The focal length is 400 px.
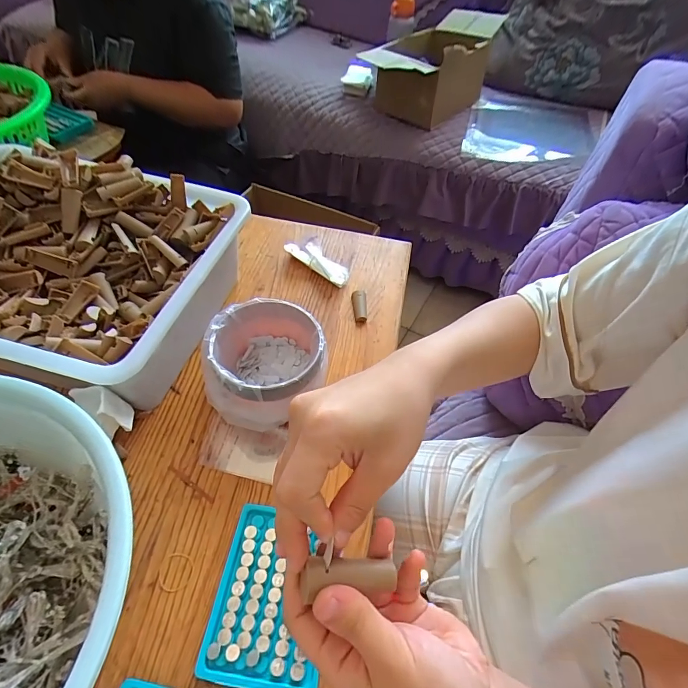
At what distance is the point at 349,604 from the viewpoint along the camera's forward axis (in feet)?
0.61

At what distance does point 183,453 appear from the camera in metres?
0.41

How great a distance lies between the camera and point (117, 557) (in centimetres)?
26.3

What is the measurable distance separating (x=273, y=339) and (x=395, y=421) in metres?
0.30

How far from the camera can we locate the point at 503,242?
1.05m

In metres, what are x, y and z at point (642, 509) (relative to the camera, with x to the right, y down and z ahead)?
(0.170, 0.094, 0.221)

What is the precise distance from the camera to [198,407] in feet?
1.46

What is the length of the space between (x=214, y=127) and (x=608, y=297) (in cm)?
105.9

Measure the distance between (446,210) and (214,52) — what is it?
665 millimetres

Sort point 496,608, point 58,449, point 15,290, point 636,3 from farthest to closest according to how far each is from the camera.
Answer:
point 636,3 → point 15,290 → point 58,449 → point 496,608

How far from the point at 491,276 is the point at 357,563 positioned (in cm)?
110.1

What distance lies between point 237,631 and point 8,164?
53.9cm

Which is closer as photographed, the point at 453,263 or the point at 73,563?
the point at 73,563

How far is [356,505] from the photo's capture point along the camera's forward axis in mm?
203

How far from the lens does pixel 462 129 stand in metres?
1.05

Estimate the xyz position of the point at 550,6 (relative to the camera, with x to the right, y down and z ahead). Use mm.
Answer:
(506, -826, 987)

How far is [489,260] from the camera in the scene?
1128 mm

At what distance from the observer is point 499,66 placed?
3.600 ft

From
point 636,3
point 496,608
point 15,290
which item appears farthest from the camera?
point 636,3

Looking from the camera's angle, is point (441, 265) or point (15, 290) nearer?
point (15, 290)

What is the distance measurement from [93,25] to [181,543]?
1105 millimetres

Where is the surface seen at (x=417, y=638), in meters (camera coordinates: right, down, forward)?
(0.036, 0.144, 0.189)

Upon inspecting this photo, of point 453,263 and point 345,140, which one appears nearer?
point 345,140
